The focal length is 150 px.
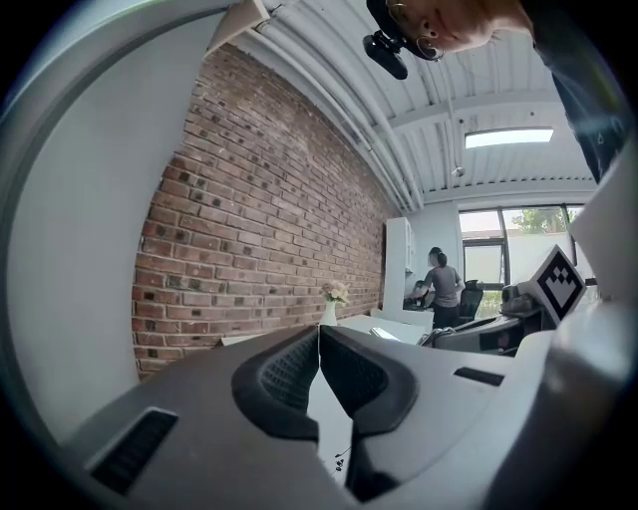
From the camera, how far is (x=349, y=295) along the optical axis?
133.6 centimetres

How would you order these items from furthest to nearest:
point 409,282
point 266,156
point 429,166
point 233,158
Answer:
point 409,282 > point 429,166 > point 266,156 > point 233,158

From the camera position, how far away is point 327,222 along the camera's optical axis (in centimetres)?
113.5

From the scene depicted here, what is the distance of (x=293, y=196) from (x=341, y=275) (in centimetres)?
73.2

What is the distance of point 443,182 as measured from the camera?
7.914 feet

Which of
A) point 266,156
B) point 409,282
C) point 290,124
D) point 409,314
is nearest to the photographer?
point 266,156

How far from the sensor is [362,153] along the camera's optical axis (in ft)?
5.59

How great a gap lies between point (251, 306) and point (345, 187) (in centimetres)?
125.3

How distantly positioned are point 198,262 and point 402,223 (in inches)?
84.36

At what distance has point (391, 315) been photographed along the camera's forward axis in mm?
1707

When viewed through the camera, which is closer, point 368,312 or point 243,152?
point 243,152

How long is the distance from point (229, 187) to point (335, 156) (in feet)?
3.44

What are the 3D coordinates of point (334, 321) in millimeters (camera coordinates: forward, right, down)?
(802, 87, 386)

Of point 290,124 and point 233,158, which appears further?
point 290,124

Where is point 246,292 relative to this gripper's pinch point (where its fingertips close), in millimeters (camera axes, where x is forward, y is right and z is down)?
(558, -352, 136)

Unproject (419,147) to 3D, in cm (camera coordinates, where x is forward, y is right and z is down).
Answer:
(176.8, 151.7, -159.0)

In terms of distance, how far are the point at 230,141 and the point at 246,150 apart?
3.74 inches

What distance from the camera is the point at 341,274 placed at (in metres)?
1.25

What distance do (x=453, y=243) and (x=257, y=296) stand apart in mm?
3394

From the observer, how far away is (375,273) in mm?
1805

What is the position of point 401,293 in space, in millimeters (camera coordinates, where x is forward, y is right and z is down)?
(1701, 1016, 504)

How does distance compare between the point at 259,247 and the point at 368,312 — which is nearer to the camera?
the point at 259,247

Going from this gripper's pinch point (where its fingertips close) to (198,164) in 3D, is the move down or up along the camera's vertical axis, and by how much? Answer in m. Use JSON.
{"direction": "up", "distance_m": 0.436}

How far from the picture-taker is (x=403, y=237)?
1.82 metres

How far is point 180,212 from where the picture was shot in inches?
18.28

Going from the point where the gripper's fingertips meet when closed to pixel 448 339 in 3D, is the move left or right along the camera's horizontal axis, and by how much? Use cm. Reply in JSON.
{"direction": "right", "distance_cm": 13.8}

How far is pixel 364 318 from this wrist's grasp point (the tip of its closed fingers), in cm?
137.9
